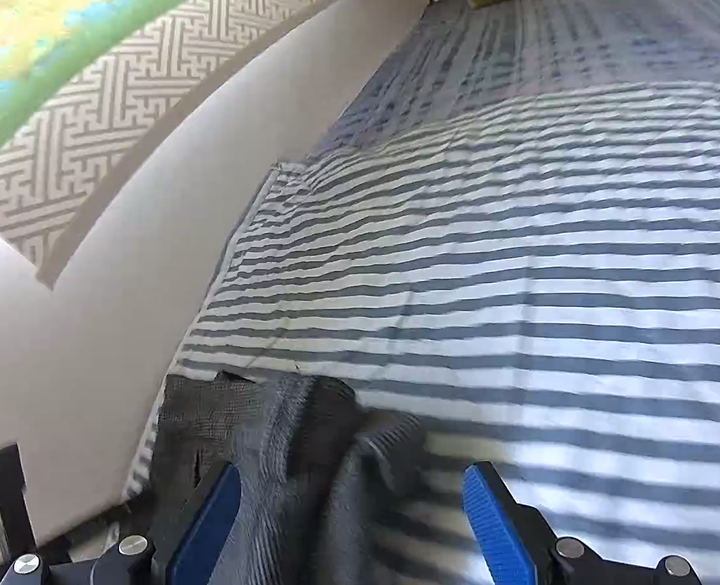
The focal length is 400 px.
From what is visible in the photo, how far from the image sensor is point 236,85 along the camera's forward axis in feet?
1.709

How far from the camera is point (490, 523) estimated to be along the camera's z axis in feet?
0.270

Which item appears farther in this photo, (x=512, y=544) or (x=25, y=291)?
(x=25, y=291)

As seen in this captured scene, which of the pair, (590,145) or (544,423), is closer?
(544,423)

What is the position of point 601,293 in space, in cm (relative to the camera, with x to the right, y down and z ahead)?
(14.1, -0.4, 20.2)

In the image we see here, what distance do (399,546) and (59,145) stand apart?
0.481 metres

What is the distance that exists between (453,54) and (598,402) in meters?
0.681

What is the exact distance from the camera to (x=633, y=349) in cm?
17.1

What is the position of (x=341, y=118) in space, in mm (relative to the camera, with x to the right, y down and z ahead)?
(-31, -327, 687)

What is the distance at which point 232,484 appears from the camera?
0.099 m

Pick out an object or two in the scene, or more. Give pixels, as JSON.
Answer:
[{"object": "hanging", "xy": [58, 46]}, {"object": "pants", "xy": [283, 495]}]

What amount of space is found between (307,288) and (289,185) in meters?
0.259

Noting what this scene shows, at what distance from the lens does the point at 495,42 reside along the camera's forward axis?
1.896 feet

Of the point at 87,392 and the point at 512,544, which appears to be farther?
the point at 87,392

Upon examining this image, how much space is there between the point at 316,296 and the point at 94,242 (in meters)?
0.270

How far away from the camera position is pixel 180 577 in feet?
0.195

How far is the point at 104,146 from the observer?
361mm

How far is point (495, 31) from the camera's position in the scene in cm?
62.2
